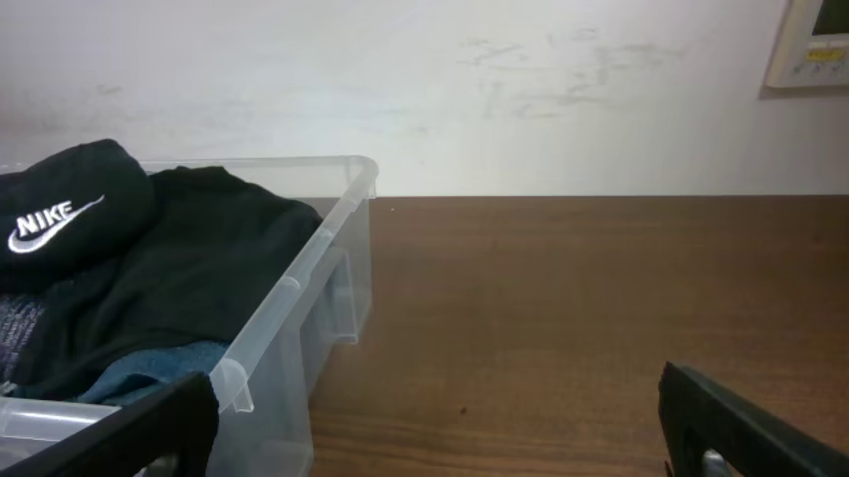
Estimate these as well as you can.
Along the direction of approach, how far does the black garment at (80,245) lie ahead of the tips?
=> 14.5 centimetres.
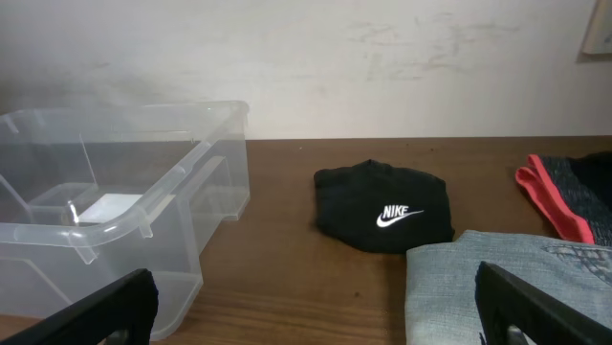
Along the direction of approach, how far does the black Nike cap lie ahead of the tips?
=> 23.6 centimetres.
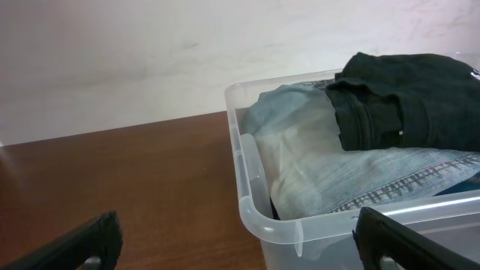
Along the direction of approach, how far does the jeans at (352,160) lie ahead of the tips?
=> 10.6 centimetres.
